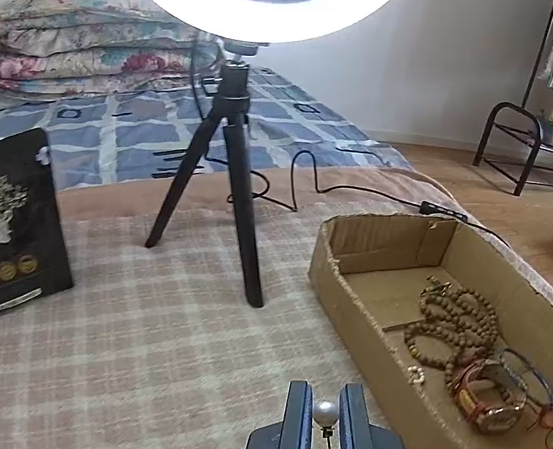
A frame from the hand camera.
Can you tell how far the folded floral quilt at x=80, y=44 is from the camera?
89.8 centimetres
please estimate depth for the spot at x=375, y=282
38.3 centimetres
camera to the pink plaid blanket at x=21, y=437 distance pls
20.5 centimetres
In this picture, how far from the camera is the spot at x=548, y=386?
27.5 centimetres
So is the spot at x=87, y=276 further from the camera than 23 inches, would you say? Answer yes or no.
No
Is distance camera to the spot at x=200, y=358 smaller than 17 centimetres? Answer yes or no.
No
